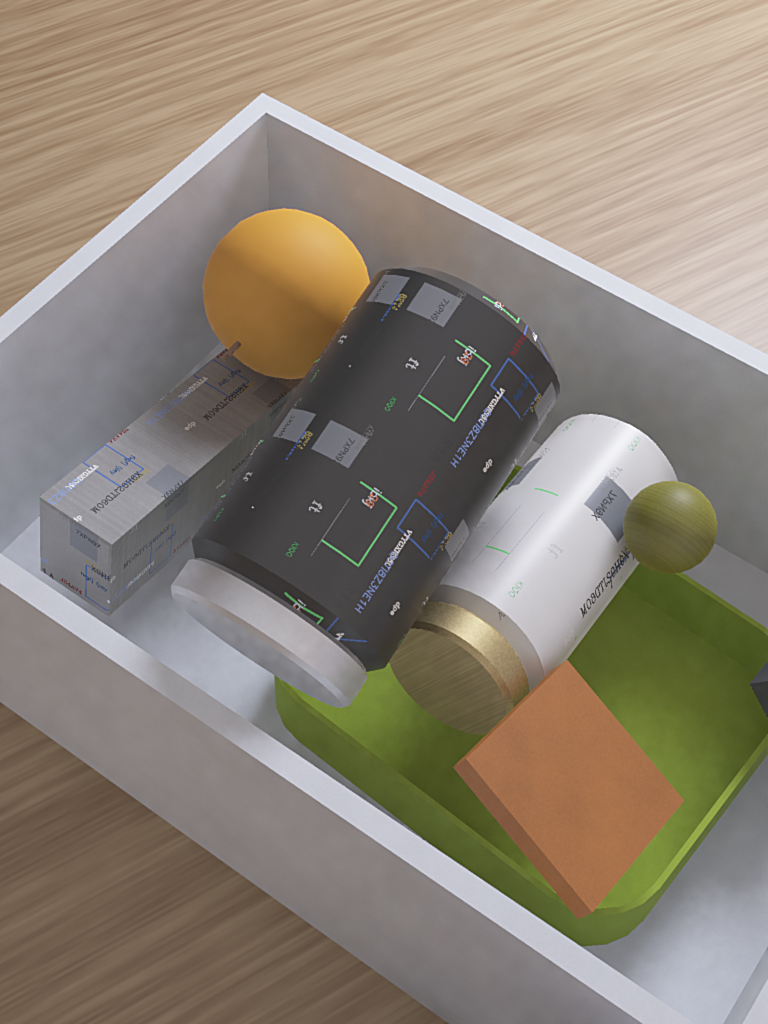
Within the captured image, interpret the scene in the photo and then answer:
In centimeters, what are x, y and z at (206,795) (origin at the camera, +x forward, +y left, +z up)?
(56.4, 6.5, -10.4)

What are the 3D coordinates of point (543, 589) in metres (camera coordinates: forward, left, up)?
(0.566, -0.059, -0.029)

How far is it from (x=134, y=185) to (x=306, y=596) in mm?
393

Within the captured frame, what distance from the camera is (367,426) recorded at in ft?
1.708

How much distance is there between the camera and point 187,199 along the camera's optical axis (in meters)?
0.666

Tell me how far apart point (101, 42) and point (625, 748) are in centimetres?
54.9

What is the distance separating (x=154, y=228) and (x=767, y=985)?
0.389 m

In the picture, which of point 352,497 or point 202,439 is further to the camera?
point 202,439

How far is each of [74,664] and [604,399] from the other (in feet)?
0.872

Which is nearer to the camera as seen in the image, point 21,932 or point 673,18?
point 21,932

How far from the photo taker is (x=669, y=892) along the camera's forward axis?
607mm

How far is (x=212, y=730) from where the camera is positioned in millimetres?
512

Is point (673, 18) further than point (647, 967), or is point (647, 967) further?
point (673, 18)

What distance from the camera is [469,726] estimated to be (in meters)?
0.579

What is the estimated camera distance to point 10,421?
0.637 meters

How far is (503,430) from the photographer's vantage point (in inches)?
21.19

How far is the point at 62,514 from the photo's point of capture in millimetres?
590
